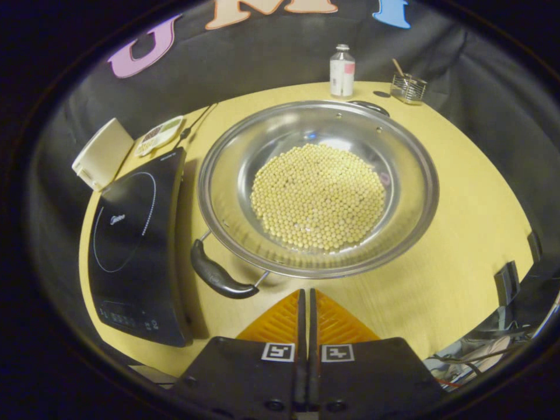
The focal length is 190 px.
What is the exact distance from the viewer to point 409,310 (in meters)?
0.14

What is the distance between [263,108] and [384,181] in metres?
0.37

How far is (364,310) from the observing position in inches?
6.35

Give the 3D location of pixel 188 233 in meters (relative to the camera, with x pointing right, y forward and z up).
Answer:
(-0.140, 0.255, -0.039)

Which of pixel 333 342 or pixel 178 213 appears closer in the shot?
pixel 333 342

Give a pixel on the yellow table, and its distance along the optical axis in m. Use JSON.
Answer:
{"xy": [461, 192], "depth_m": 0.204}

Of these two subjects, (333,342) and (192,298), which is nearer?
(333,342)

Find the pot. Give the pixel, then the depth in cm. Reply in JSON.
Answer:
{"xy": [318, 186], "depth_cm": 25.3}

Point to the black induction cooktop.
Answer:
(135, 233)

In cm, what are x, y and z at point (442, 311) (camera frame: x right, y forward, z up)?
(19.3, 12.9, -14.5)

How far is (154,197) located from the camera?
0.24 m

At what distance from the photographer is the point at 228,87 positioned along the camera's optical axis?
17.91 inches

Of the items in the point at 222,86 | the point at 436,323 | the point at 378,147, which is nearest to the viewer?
the point at 436,323

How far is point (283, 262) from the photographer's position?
159 mm

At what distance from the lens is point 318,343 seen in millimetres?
70

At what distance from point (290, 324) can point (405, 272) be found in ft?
0.54

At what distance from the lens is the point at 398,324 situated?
141 millimetres

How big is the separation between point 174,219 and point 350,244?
23.7cm

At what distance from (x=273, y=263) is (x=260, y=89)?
0.60m

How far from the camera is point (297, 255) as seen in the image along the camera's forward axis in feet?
0.64
